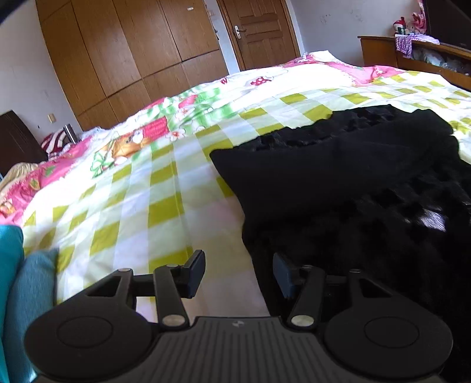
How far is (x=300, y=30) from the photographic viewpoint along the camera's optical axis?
2.194m

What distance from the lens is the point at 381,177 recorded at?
21.4cm

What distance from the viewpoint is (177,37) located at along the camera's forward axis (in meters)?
1.603

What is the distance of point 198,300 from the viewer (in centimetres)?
17.5

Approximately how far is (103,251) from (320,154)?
0.320m

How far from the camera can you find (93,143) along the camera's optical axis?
90.6 centimetres

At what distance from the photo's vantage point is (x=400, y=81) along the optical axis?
48.7cm

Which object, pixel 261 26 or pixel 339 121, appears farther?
pixel 261 26

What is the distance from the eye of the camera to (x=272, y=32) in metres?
2.201

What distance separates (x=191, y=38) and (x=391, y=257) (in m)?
2.304

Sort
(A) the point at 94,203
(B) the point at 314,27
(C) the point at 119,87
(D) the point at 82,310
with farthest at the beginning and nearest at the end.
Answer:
(B) the point at 314,27
(C) the point at 119,87
(A) the point at 94,203
(D) the point at 82,310

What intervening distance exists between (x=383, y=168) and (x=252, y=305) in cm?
21.0

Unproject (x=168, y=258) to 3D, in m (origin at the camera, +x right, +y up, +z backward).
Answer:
(-0.074, -0.059, -0.221)

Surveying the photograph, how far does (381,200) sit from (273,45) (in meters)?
2.983

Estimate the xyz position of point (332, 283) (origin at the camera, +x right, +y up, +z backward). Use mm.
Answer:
(43, -36, -87)

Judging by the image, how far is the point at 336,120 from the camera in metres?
0.345

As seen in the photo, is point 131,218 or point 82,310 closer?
point 82,310
